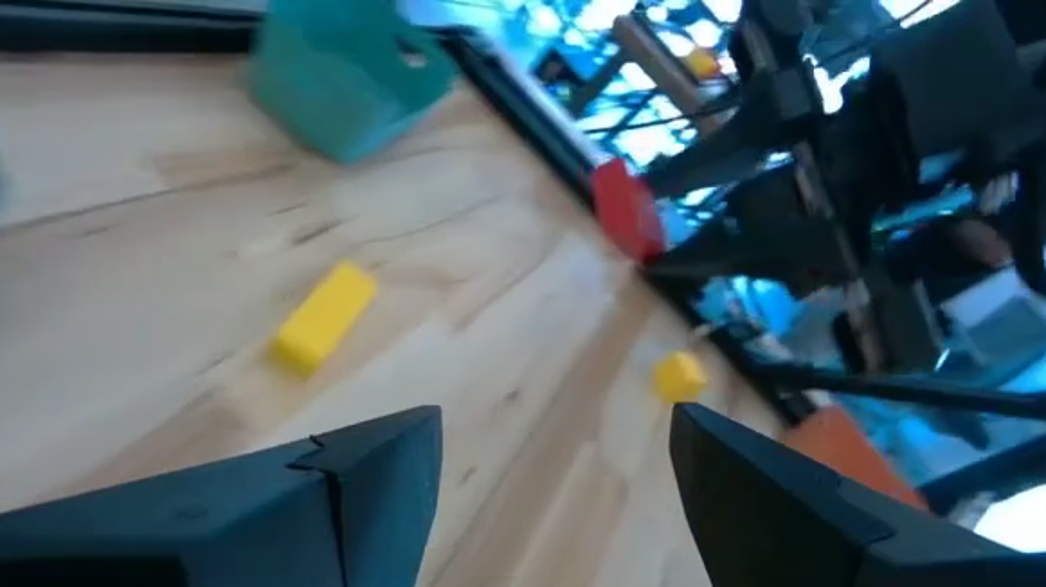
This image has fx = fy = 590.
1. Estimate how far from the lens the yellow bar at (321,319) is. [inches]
About 11.5 in.
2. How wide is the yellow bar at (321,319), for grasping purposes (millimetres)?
Just about 27 mm.
